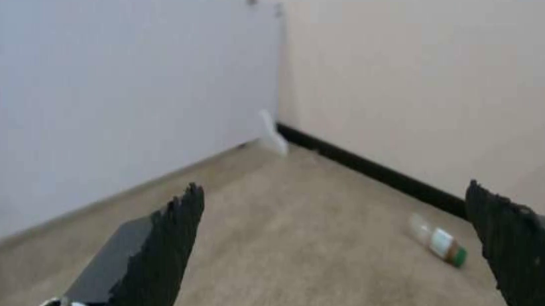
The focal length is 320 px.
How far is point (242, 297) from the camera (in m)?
0.671
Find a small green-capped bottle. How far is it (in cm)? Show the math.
Pixel: (439, 241)
Edge pixels: (408, 220), (465, 260)
Size in pixels = √((465 - 408)² + (260 - 220)²) = 70 px
Physical size ≈ 18.8 cm
Distance from the camera = focal length × physical size / size in pixels = 320 × 18.8 / 70 = 85.9 cm
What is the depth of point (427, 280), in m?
0.797
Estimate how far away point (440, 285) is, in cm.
79.1
